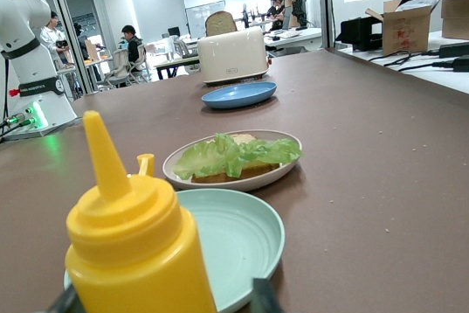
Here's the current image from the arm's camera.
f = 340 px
> Towing the lettuce leaf and the yellow mustard bottle at 135,265 away from the lens together, is the yellow mustard bottle at 135,265 the trailing one?
yes
> Suppose the image is mirrored across its horizontal midline. Is the yellow mustard bottle at 135,265 then right or left of centre?
left
> After a horizontal flip of the picture, would the yellow mustard bottle at 135,265 sit further to the right or left than the lettuce leaf?
right
> If a loop walks image rows from top to bottom, which of the yellow mustard bottle at 135,265 or the lettuce leaf does it hit last?
the yellow mustard bottle
> Assuming identical actual sizes, which would cover fewer pixels: the yellow mustard bottle at 135,265 or the lettuce leaf?
the lettuce leaf
